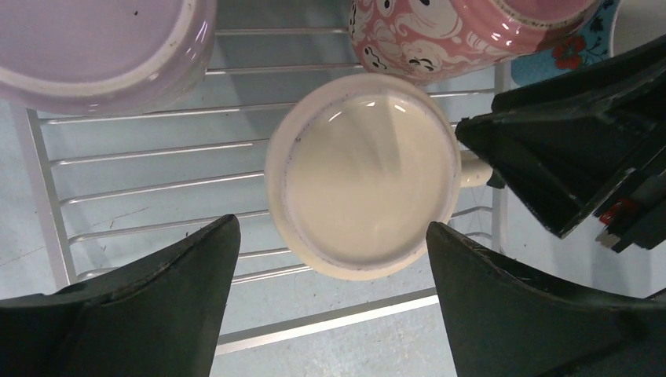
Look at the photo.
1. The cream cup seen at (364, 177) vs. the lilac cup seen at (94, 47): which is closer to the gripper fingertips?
the cream cup
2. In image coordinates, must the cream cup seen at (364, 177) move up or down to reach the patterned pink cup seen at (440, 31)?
up
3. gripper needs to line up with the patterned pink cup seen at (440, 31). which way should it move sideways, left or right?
right
